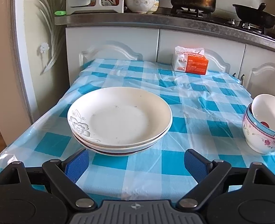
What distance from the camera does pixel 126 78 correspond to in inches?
22.41

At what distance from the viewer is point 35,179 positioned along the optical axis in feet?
0.270

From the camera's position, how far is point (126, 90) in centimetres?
36.8

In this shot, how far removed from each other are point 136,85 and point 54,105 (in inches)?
20.77

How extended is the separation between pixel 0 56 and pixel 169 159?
0.577 m

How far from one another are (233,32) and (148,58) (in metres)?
0.367

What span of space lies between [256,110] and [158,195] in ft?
0.897

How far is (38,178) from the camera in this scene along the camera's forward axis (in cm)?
8.2

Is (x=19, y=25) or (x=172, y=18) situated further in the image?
(x=172, y=18)

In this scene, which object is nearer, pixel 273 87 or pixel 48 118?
pixel 48 118

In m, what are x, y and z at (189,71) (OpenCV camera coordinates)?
(0.192, -0.150, 0.644)

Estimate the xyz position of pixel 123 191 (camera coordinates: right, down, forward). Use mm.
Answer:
(-20, 112, 243)

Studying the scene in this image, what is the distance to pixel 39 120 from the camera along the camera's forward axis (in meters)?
0.357

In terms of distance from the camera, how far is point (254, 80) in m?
0.730

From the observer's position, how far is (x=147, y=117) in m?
0.342

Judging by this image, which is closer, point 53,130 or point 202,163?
point 202,163

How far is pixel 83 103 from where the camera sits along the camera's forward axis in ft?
1.120
